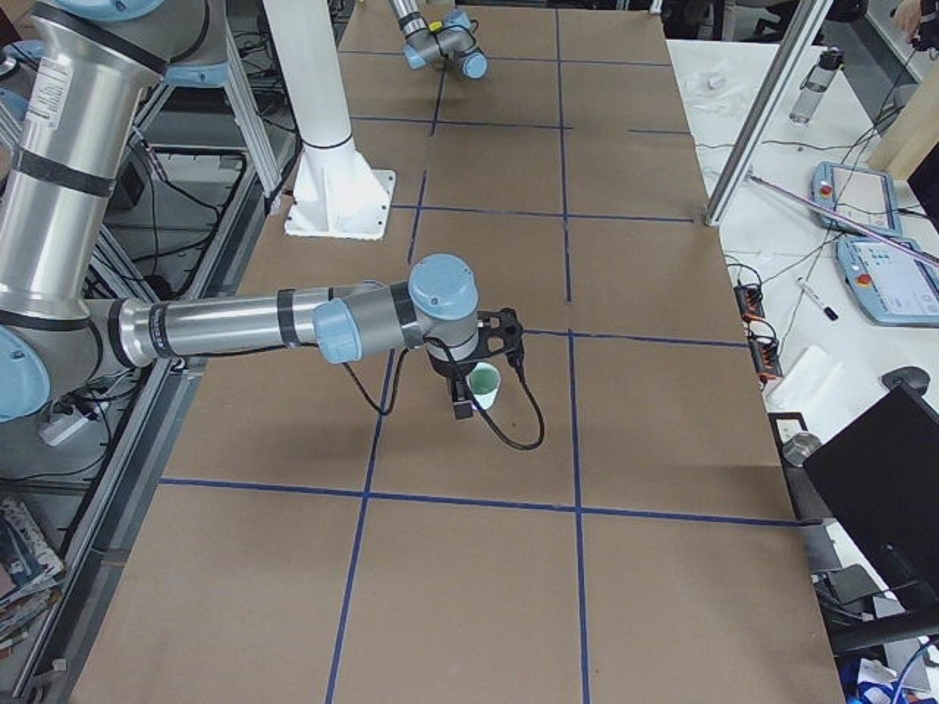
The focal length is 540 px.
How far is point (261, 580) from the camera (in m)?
0.937
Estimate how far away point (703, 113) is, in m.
1.926
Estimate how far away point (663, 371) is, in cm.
118.4
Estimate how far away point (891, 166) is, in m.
1.686
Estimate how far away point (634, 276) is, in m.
1.347
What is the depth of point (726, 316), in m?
1.271
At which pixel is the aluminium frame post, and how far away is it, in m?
(807, 25), 1.016 m
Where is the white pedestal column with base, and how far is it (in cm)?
(339, 194), 138.3 cm
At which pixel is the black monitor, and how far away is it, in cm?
(879, 474), 82.4 cm
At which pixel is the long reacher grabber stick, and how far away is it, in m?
(886, 236), 1.522 m
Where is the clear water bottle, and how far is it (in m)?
(816, 82), 1.819 m
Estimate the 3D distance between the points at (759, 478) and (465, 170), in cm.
109.0
